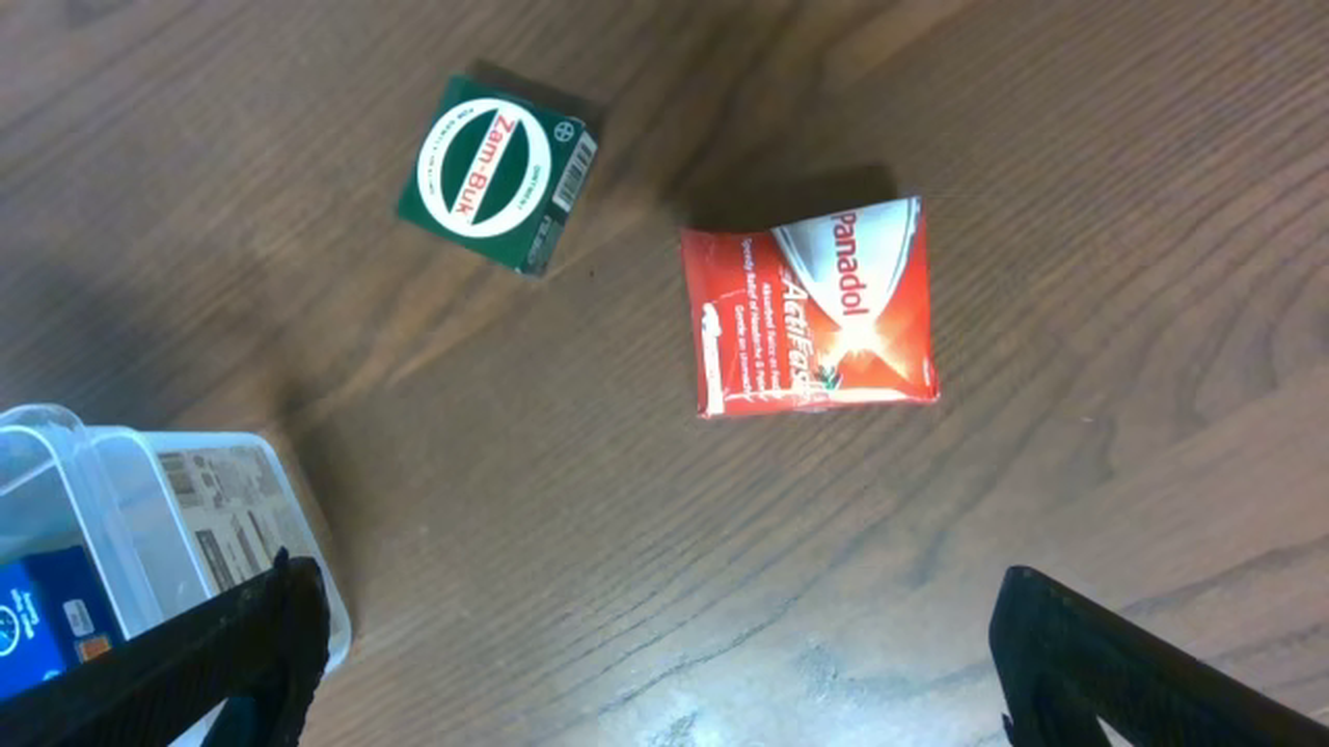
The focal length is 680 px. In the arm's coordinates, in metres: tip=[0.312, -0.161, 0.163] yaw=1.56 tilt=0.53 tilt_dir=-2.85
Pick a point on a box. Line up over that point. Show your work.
Box: at (505, 156)
Going straight down, the gripper lands at: (737, 493)
Error right in the image ≈ -0.086 m
Error up in the image ≈ 0.131 m
Image right, in the arm's axes = (cos(yaw), sin(yaw)) = (cos(1.56), sin(1.56)) = (0.011, 1.000)
Image up, in the arm's axes = (-sin(yaw), cos(yaw)) = (-1.000, 0.011)
Move = error right · image right + error up · image up = -0.086 · (0.011, 1.000) + 0.131 · (-1.000, 0.011) = (-0.132, -0.085) m
Target = tip + move = (0.312, -0.161) + (-0.132, -0.085) = (0.180, -0.246) m
Distance to move = √((-0.132)² + (-0.085)²) = 0.157 m
Lined up before moving (within 0.02 m)? 0.157 ≥ 0.02, so no
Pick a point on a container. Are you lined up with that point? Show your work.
Container: at (177, 505)
Going straight down, the gripper lands at: (737, 493)
Error right in the image ≈ -0.197 m
Error up in the image ≈ -0.003 m
Image right, in the arm's axes = (cos(yaw), sin(yaw)) = (cos(1.56), sin(1.56)) = (0.011, 1.000)
Image up, in the arm's axes = (-sin(yaw), cos(yaw)) = (-1.000, 0.011)
Move = error right · image right + error up · image up = -0.197 · (0.011, 1.000) + (-0.003) · (-1.000, 0.011) = (0.001, -0.197) m
Target = tip + move = (0.312, -0.161) + (0.001, -0.197) = (0.313, -0.358) m
Distance to move = √(0.001² + (-0.197)²) = 0.197 m
Lined up (within 0.02 m)? 0.197 ≥ 0.02, so no
